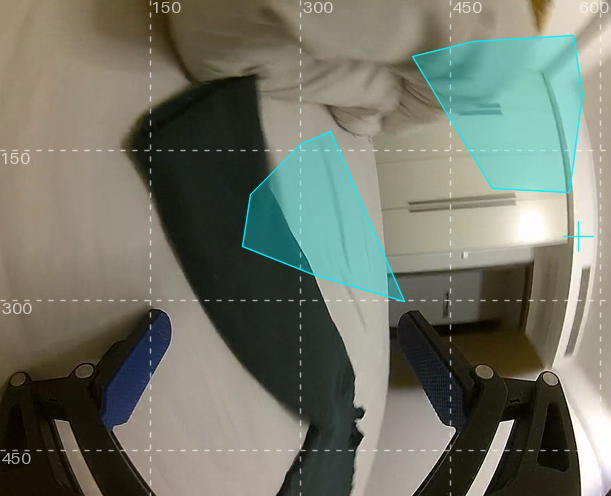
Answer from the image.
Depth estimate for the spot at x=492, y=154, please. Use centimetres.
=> 189
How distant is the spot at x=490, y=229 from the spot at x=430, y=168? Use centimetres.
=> 73
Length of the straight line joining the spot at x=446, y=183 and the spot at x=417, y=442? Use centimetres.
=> 229
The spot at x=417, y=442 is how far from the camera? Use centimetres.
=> 190
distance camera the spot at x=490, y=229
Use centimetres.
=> 195
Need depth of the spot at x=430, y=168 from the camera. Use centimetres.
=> 216
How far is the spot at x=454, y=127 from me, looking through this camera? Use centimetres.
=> 202
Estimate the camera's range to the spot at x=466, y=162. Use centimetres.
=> 201
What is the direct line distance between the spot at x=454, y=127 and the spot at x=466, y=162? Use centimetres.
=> 33
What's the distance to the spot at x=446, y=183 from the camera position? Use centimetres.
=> 211
